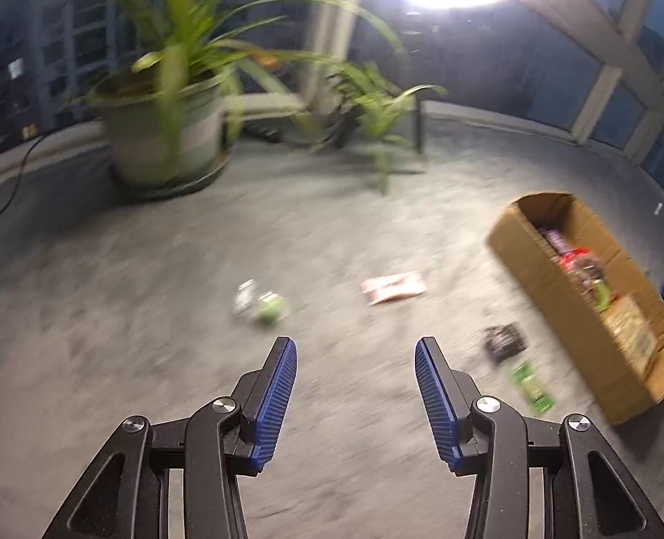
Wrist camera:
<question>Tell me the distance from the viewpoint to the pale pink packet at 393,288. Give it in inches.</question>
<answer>10.4 inches from the camera.</answer>
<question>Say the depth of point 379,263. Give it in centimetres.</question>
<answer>Close to 28.2 centimetres.</answer>
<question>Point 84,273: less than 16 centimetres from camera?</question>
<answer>no</answer>
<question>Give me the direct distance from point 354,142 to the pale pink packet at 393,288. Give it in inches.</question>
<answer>roughly 9.8 inches</answer>
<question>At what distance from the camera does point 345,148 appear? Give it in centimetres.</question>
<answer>Looks like 40.4 centimetres.</answer>
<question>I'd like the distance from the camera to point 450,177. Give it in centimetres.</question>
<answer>40.6 centimetres, roughly.</answer>
